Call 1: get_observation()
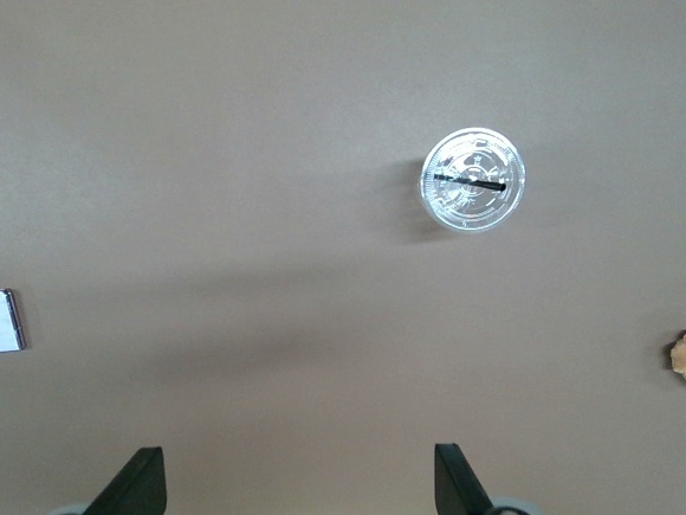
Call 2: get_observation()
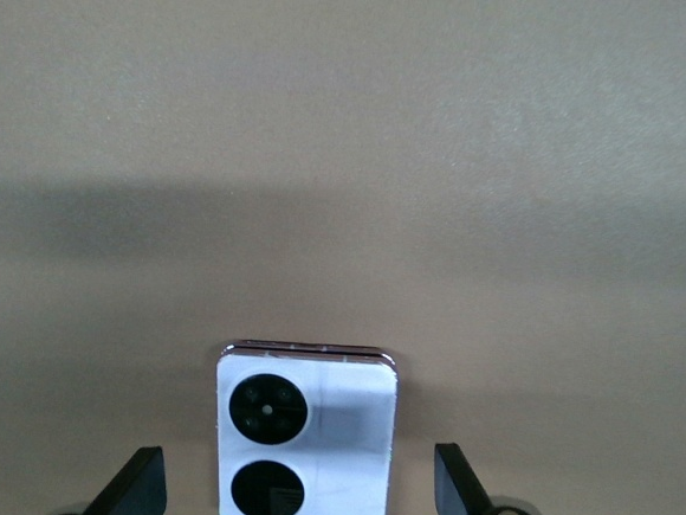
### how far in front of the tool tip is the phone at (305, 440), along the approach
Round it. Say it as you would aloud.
two centimetres

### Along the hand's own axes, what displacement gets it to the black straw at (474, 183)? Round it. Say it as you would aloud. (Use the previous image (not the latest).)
right by fifteen centimetres / up by twelve centimetres / forward by twenty-eight centimetres

